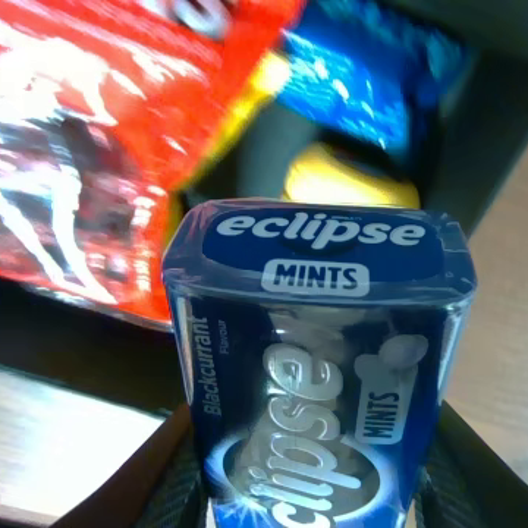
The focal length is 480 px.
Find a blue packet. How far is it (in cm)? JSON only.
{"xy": [321, 291], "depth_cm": 6.1}
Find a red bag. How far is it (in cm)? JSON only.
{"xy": [74, 93], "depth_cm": 13.4}
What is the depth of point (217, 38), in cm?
13.6
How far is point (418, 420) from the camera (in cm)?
6.8
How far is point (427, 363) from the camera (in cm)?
6.3
